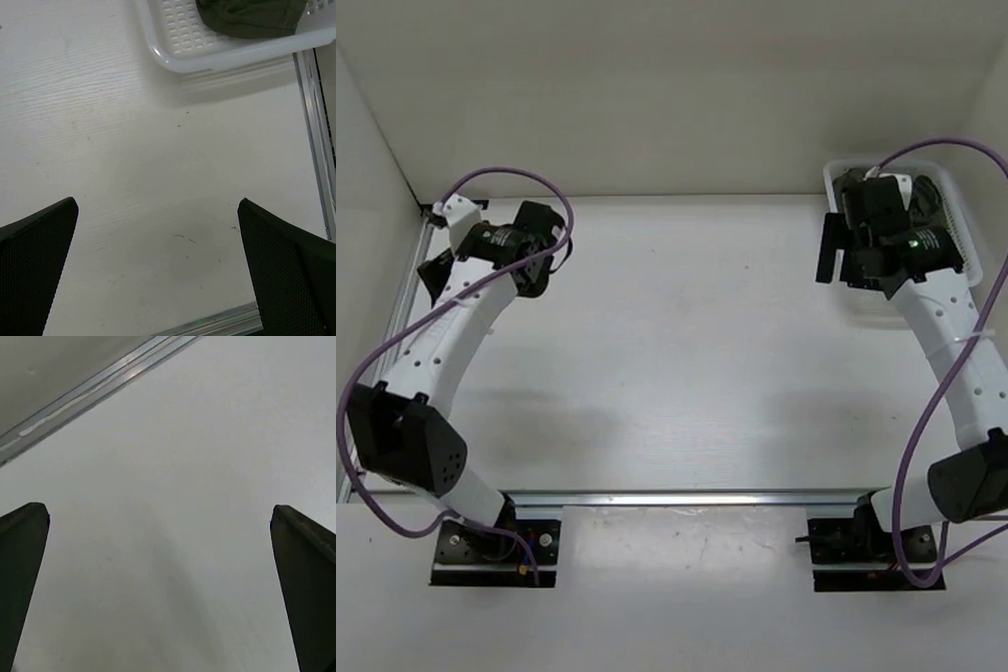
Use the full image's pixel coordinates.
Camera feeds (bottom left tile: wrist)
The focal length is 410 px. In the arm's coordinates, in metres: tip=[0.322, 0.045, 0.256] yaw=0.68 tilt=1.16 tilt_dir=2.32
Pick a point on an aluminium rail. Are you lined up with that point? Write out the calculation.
Aluminium rail: pixel (160, 339)
Spot straight below the gripper: (215, 555)
Gap right in the picture: about -0.054 m
Gap up in the picture: about 0.238 m
Picture right, in the arm's axes = (cos(yaw), sin(yaw)) = (cos(0.68), sin(0.68)) = (0.778, 0.629)
Picture up, in the arm's axes = (-sin(yaw), cos(yaw)) = (-0.629, 0.778)
Move = gap right * picture right + gap up * picture up = -0.054 * (0.778, 0.629) + 0.238 * (-0.629, 0.778) = (-0.192, 0.151) m
New position = tip + move = (0.322, 0.045) + (-0.192, 0.151) = (0.130, 0.196) m
Distance to move = sqrt((-0.192)^2 + 0.151^2) = 0.244 m
Lined up (within 0.02 m)? 0.244 >= 0.02, so no
